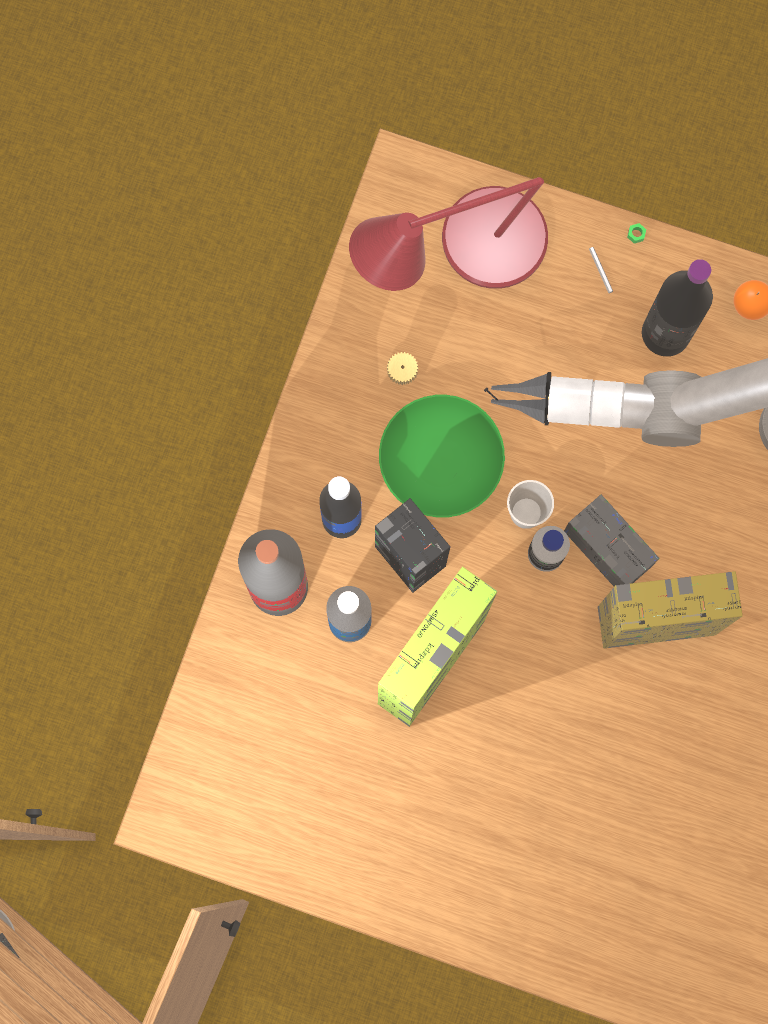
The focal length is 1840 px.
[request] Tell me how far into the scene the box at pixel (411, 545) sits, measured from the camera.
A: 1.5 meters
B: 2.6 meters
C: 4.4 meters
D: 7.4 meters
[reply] B
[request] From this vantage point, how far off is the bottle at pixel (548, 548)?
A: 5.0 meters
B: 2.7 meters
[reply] B
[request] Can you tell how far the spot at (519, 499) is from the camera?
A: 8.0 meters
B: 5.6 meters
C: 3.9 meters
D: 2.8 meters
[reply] D
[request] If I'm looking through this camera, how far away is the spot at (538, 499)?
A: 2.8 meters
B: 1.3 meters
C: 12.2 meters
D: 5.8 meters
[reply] A
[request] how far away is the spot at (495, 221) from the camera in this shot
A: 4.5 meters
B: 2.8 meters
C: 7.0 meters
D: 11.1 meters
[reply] B
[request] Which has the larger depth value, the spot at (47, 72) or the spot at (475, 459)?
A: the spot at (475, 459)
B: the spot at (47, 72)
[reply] B
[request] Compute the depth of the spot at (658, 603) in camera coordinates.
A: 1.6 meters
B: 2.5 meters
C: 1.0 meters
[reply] B
